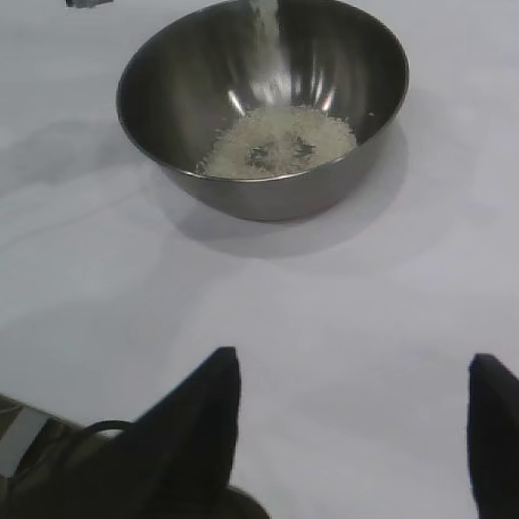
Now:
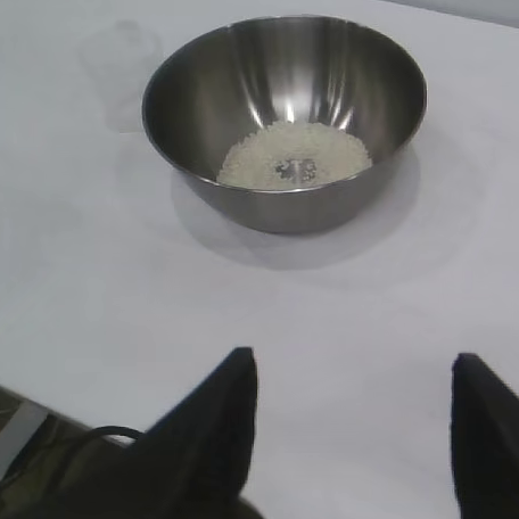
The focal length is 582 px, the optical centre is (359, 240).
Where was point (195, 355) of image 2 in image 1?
[188, 350]
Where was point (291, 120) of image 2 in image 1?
[272, 104]
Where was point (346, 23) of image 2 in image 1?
[324, 1]
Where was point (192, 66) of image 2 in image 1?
[167, 55]
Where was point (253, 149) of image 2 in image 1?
[235, 137]
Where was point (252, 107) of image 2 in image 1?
[231, 94]
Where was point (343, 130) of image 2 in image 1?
[326, 111]
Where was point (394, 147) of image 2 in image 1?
[378, 126]
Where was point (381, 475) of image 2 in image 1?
[383, 459]
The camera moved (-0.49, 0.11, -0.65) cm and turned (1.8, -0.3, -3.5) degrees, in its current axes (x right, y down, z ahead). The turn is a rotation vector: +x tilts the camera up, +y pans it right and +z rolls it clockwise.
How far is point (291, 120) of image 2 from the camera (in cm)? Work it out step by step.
Same point in image 1: (272, 104)
Lens distortion: small
Without the rotation = (272, 104) rotated by (-1.8, 0.3, 3.5) degrees = (284, 118)
Shift in x = 284 - 291 = -7 px, too small to triangulate
Depth ≈ 49.1 cm
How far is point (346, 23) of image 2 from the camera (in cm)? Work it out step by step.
Same point in image 1: (324, 1)
Lens distortion: small
Without the rotation = (324, 1) rotated by (-1.8, 0.3, 3.5) degrees = (341, 21)
Shift in x = 341 - 346 = -5 px, too small to triangulate
Depth ≈ 46.7 cm
